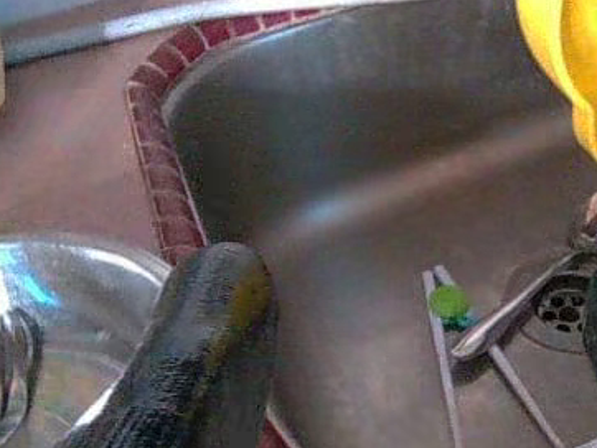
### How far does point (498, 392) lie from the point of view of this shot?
I'd say 0.356 metres.

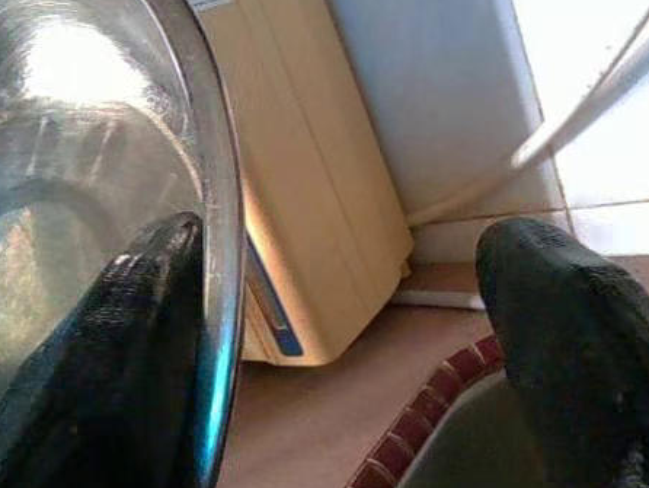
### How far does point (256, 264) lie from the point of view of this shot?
I'd say 0.335 metres.

